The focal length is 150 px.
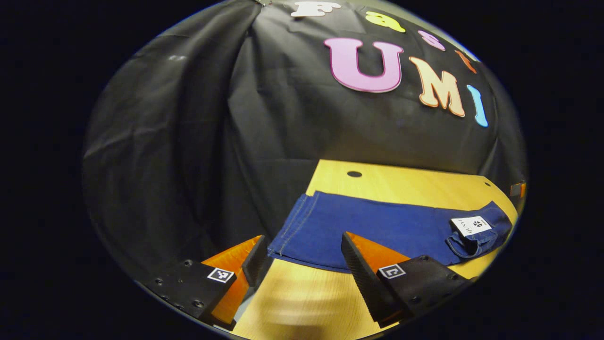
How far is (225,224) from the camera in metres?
0.503

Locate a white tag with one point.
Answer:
[471,225]

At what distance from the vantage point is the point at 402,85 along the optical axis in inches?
15.72

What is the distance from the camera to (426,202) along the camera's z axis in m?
0.289

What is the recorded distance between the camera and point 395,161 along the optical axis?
0.548 meters

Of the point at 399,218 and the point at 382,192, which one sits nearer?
the point at 399,218

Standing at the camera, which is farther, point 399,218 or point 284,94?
point 284,94

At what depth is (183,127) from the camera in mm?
395

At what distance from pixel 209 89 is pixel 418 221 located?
0.849 m

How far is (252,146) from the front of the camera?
714 mm

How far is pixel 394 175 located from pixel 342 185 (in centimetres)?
21.7

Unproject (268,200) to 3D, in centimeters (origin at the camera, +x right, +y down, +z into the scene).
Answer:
(-16.6, 15.4, 73.3)

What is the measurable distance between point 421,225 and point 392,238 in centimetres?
8.4

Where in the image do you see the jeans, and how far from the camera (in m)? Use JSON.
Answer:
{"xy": [377, 226], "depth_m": 0.231}

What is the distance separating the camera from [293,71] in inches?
20.16

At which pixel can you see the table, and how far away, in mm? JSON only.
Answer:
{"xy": [406, 184], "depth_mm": 396}

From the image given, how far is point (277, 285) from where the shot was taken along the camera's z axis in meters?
0.133

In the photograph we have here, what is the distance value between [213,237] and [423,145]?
91.9cm

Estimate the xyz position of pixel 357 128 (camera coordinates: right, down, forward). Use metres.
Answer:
(0.217, -0.200, 0.539)

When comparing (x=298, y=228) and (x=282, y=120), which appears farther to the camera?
(x=282, y=120)
